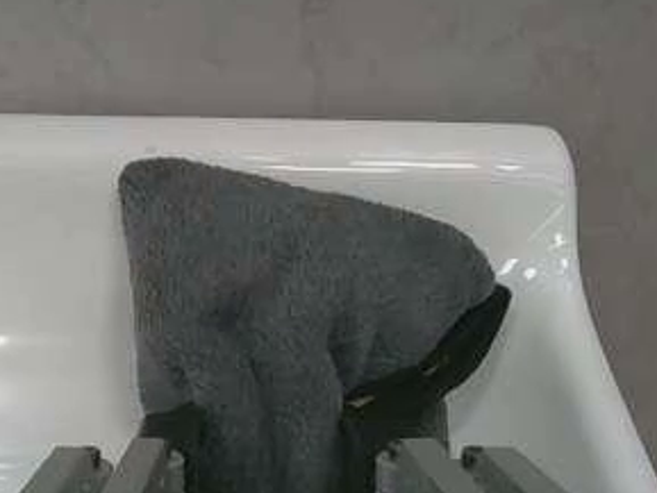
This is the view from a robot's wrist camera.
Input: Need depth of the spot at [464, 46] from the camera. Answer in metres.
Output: 0.280
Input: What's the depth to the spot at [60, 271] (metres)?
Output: 0.267
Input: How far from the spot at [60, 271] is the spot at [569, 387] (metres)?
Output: 0.151
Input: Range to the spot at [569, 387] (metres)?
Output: 0.250
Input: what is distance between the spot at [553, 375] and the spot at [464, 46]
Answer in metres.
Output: 0.103
